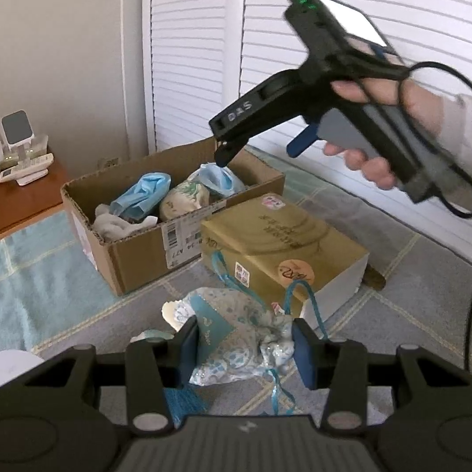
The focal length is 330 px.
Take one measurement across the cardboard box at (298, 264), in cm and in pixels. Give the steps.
Real span ≈ 15.0 cm
Edges: (219, 213), (350, 298)
Apparent span = √((350 − 219)² + (298 − 213)²) = 156 px
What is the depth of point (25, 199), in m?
0.541
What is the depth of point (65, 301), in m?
0.297
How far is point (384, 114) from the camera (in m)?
0.188
